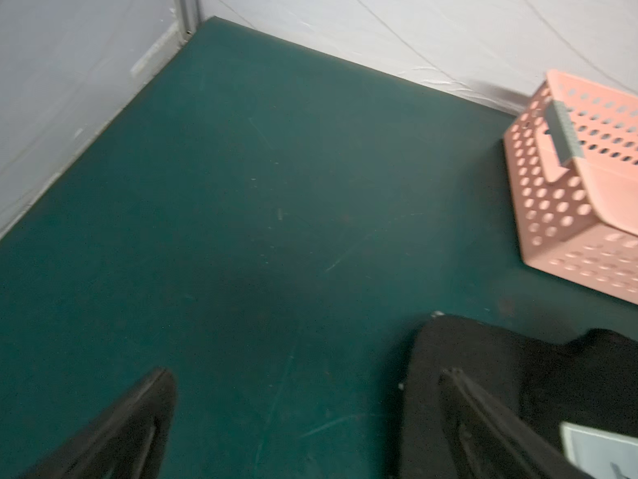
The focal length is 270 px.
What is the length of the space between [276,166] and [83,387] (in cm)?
21.6

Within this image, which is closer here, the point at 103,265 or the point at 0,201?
the point at 103,265

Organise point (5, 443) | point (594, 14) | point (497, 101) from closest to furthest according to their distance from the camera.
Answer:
point (5, 443)
point (594, 14)
point (497, 101)

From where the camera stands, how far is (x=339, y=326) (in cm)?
21.3

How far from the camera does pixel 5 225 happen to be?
22.8cm

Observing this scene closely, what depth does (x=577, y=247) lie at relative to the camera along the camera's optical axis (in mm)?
237

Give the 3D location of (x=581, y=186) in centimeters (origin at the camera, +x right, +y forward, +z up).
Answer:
(21.0, 23.0, 4.0)

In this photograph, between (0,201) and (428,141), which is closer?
(0,201)

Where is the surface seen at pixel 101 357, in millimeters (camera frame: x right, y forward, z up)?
(-142, 174, -72)

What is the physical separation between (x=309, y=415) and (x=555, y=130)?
1.016 ft

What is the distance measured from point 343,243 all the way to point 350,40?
0.966ft

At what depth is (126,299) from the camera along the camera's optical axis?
192 mm

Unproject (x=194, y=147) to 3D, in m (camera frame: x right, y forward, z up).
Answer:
(-0.126, 0.267, 0.087)

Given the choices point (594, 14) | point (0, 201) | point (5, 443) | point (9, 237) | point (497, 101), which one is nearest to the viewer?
point (5, 443)

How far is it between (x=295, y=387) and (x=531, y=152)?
322 millimetres

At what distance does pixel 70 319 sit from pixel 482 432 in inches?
9.31

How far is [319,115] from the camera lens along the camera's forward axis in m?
0.323

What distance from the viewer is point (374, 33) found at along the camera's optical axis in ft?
1.206

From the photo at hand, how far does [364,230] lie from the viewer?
0.258 metres

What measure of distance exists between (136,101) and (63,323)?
0.725 feet

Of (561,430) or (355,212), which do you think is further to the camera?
(355,212)

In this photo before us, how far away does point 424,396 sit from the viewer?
0.183 meters

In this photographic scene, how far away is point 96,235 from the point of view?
20.9cm
